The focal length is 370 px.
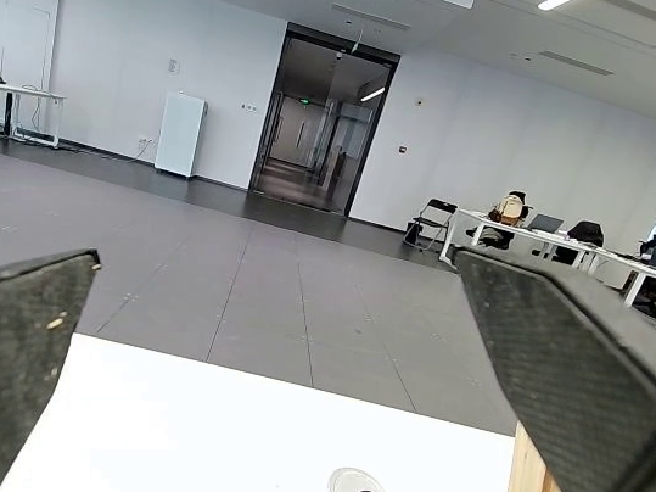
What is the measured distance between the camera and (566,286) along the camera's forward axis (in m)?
0.065

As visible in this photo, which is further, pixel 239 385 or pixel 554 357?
pixel 239 385

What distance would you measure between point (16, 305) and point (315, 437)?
0.388 meters

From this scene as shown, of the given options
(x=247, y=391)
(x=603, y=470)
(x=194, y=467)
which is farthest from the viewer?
(x=247, y=391)

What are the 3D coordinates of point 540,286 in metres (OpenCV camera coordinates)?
(0.037, 0.007, 0.068)

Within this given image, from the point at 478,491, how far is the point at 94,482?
1.209 ft

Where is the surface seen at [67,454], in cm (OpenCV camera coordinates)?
(-21.1, 17.0, 28.3)

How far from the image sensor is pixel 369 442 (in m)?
0.414

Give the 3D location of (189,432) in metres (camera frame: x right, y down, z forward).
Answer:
(-0.133, 0.179, 0.343)

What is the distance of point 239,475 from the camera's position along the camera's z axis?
320mm

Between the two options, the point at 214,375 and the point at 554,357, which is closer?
the point at 554,357

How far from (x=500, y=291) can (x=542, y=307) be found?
0.011 metres

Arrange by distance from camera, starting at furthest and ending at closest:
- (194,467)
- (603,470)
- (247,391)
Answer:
(247,391)
(194,467)
(603,470)

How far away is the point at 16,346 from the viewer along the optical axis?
0.062 m

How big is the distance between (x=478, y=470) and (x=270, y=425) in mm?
242

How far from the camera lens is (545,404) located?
0.226ft

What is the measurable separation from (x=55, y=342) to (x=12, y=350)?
0.013m

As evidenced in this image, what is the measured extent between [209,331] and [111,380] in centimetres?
147.8

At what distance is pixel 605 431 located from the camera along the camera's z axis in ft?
0.189

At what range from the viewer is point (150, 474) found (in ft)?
0.960

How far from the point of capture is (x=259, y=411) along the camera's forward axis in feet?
1.321

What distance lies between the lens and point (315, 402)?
0.449m

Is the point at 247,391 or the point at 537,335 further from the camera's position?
the point at 247,391
